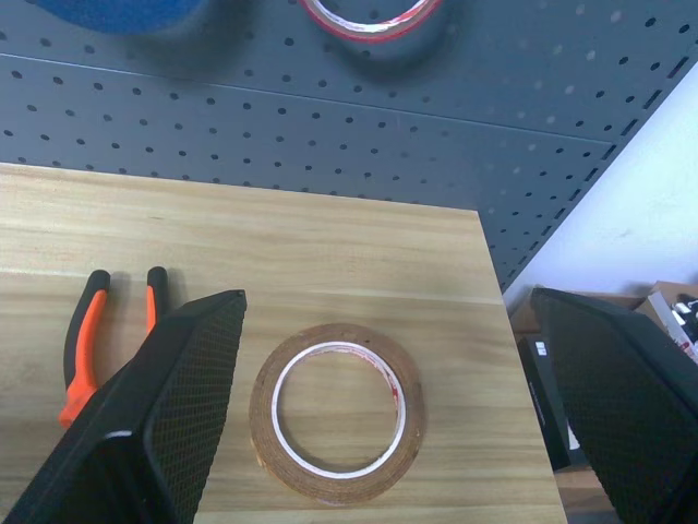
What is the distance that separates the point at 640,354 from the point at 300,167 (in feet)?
0.964

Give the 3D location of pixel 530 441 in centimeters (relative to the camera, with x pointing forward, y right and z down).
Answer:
(25.1, 11.1, 10.6)

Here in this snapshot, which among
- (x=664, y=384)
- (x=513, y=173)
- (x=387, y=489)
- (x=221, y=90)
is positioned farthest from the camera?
(x=513, y=173)

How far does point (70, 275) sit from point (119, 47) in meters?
0.145

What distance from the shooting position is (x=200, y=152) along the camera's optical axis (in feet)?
1.050

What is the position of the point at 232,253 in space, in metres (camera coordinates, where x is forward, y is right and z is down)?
(0.303, -0.077, -0.006)

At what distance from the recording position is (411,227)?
352 millimetres

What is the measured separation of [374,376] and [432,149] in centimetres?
17.5

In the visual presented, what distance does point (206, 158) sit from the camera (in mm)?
326

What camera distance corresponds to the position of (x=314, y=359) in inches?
10.46

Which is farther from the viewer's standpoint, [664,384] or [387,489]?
[387,489]

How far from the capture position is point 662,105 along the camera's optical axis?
12.47 inches

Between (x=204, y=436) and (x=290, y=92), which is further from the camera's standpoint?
(x=290, y=92)

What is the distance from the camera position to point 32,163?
320mm

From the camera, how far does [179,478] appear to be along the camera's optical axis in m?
0.067

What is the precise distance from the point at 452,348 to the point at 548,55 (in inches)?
7.71

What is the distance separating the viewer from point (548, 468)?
0.243 m

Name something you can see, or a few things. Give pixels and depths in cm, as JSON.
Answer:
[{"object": "pliers", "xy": [87, 337], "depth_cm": 23.2}, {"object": "tape", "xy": [339, 413], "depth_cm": 24.5}]
